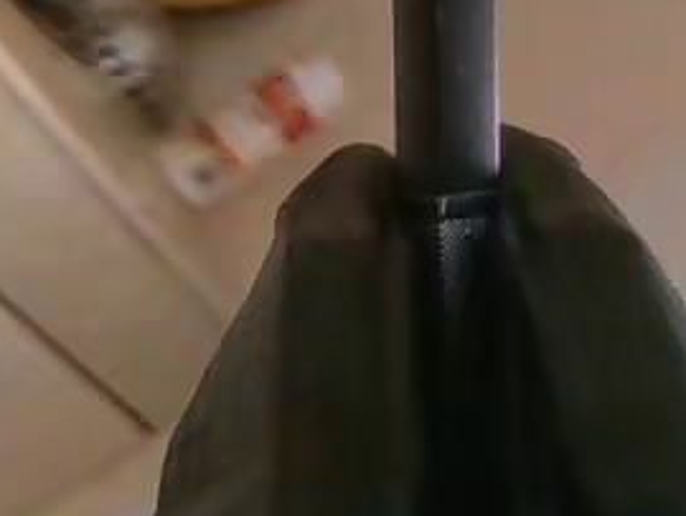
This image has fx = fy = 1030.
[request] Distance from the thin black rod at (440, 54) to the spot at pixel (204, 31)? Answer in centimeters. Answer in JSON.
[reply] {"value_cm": 79.2}
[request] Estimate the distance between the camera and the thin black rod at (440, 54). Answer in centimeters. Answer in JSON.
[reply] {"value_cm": 8.1}
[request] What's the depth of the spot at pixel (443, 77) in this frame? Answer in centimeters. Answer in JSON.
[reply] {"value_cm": 8.2}
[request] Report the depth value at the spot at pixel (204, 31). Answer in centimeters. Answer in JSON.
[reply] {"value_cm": 84.4}
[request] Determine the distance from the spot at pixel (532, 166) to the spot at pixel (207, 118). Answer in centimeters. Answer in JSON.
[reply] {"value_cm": 73.3}
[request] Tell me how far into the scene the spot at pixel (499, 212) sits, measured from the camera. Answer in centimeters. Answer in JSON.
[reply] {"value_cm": 8.5}
